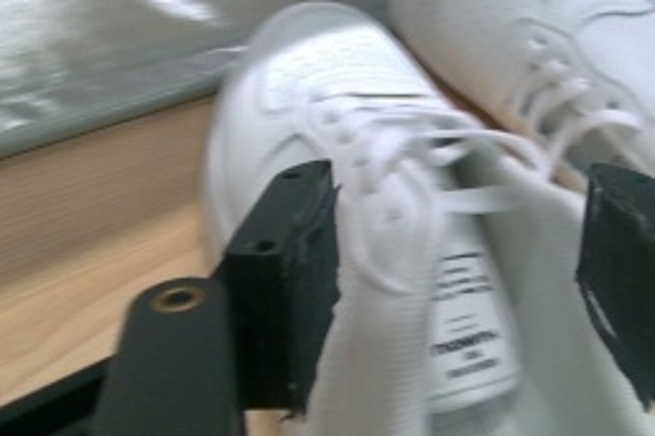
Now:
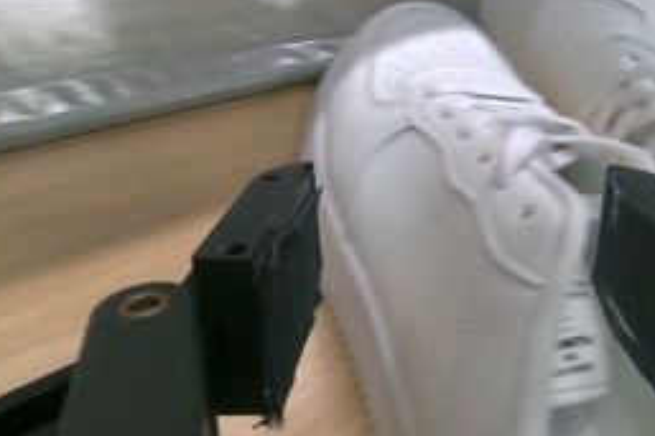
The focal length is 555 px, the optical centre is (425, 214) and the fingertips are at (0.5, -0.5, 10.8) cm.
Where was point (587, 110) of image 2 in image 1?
[501, 97]
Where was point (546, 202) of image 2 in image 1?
[409, 205]
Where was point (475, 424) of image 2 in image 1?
out of view
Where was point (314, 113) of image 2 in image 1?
[211, 127]
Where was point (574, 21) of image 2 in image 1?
[480, 8]
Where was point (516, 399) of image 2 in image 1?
[385, 412]
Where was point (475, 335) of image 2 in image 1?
[350, 348]
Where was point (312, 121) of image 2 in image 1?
[209, 135]
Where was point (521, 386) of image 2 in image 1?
[389, 398]
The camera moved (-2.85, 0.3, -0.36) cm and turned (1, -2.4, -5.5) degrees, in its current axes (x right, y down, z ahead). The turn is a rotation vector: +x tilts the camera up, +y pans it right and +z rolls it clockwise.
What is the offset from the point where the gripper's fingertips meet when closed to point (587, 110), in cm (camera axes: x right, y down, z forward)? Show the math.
Same point in image 1: (501, 97)
Lens distortion: small
Corrected for the turn = (501, 97) rotated by (-1, 2.4, 5.5) degrees = (535, 115)
Shift in x = 535 - 587 = -52 px
Pixels from centre = 535 - 425 = 110 px
Depth = (focal length * move right - pixels from centre * move ahead) / shift = (555 * (-2.85) - 110 * (-0.36)) / (-52) = (-1581.75 - (-39.6)) / (-52) = -1542.15 / (-52) = 29.7 cm
Right of the camera = (x - centre x) * depth / focal length = (587 - 425) * 29.7 / 555 = 8.7 cm
Down from the camera = (y - centre y) * depth / focal length = (110 - 214) * 29.7 / 555 = -5.6 cm
From the fingertips = (right, down, depth) - fingertips = (8.7, -5.6, 29.7) - (0.5, -0.5, 10.8) = (8.2, -5.1, 18.9) cm
Between the fingers? no
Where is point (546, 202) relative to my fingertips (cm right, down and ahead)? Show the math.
Same point in image 1: (409, 205)
Lens distortion: small
Corrected for the turn = (409, 205) rotated by (-1, 2.4, 5.5) degrees = (433, 214)
Shift in x = 433 - 546 = -113 px
Pixels from centre = 433 - 425 = 8 px
Depth = (focal length * move right - pixels from centre * move ahead) / shift = (555 * (-2.85) - 8 * (-0.36)) / (-113) = (-1581.75 - (-2.88)) / (-113) = -1578.87 / (-113) = 14.0 cm
Right of the camera = (x - centre x) * depth / focal length = (546 - 425) * 14.0 / 555 = 3.1 cm
Down from the camera = (y - centre y) * depth / focal length = (202 - 214) * 14.0 / 555 = -0.3 cm
From the fingertips = (right, down, depth) - fingertips = (3.1, -0.3, 14.0) - (0.5, -0.5, 10.8) = (2.6, 0.2, 3.2) cm
Between the fingers? no
